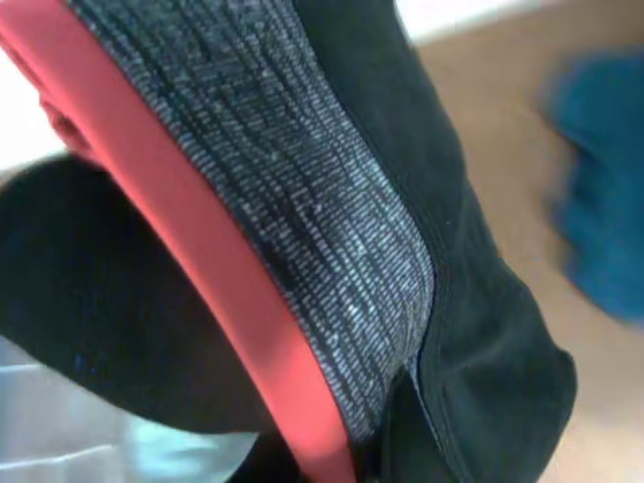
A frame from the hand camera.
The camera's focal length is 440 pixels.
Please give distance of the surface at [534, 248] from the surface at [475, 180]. 0.086 meters
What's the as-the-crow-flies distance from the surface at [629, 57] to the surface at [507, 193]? 0.182 meters
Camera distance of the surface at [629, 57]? 0.421 meters
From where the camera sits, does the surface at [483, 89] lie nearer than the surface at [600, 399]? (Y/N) N
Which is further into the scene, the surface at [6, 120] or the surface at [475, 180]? the surface at [6, 120]
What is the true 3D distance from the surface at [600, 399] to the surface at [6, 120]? 0.705 meters
